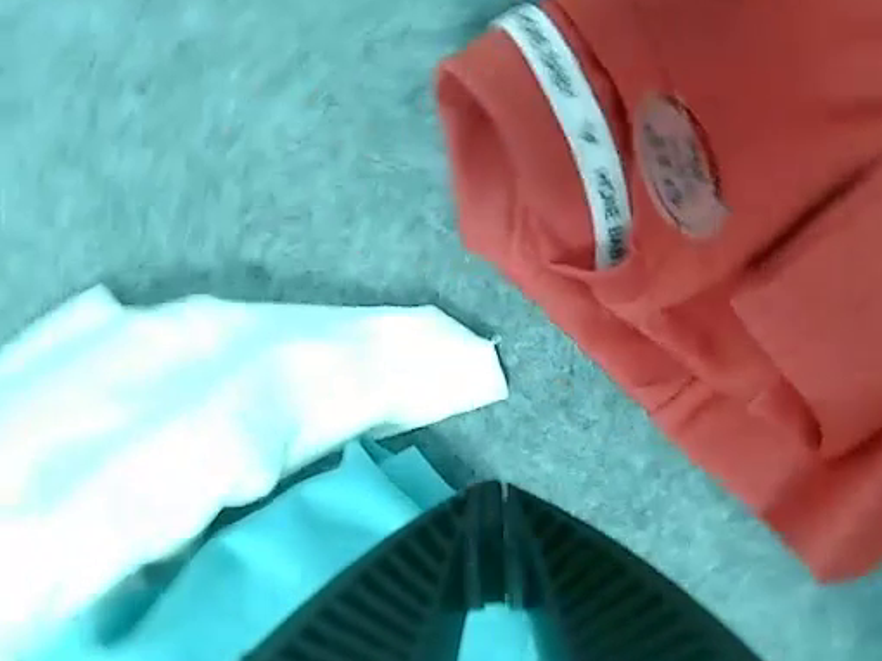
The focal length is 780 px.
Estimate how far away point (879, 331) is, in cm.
20.4
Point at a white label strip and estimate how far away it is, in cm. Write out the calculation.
Pixel: (556, 68)
Edge pixels: (523, 6), (625, 252)
Size in the image = sqrt((625 - 523)^2 + (252 - 6)^2) = 266 px
True size ≈ 6.6 cm
Depth = focal length * true size / size in the image = 780 * 6.6 / 266 = 19.4 cm
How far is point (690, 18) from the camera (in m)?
0.197
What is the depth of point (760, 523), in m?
0.234
